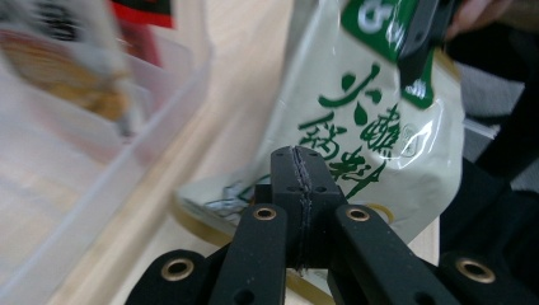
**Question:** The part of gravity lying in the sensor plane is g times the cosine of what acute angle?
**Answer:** 54 deg

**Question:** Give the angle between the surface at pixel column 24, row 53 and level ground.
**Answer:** 83 deg

